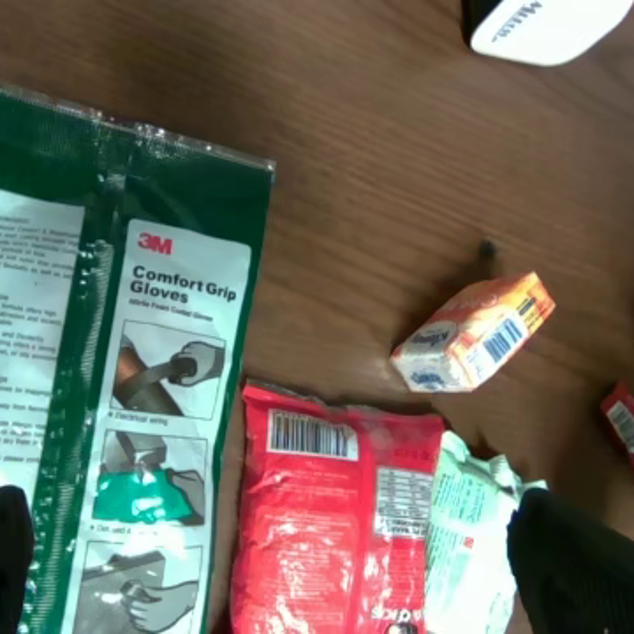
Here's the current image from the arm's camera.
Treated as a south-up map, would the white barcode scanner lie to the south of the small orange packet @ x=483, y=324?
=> yes
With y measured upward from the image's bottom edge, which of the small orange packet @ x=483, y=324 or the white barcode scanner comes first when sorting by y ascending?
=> the small orange packet
